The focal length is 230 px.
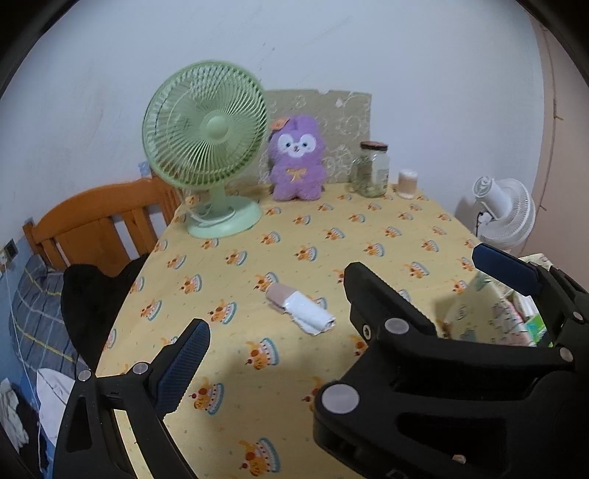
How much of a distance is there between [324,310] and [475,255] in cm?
17.7

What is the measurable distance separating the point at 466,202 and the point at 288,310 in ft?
2.970

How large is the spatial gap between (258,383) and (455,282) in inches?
12.56

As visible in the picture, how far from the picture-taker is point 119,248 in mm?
636

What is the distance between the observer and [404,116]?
0.529 metres

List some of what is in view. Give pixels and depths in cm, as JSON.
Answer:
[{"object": "sock", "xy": [300, 308], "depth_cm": 26.2}]

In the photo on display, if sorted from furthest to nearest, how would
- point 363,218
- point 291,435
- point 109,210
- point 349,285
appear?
1. point 109,210
2. point 363,218
3. point 291,435
4. point 349,285

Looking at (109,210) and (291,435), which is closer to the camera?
(291,435)

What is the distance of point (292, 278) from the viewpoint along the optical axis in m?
0.329

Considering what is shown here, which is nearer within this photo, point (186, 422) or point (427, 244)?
point (186, 422)

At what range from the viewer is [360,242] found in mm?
394

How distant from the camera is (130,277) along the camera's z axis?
63.9 cm

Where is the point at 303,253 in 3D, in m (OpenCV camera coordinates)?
(0.010, -0.007, 0.374)

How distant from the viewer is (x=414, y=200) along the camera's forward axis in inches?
21.57

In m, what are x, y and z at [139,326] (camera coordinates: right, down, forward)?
(-0.222, 0.097, 0.252)

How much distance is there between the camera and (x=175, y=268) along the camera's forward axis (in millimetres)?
352

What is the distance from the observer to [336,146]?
577 millimetres

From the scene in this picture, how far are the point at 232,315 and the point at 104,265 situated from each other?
76.1 centimetres
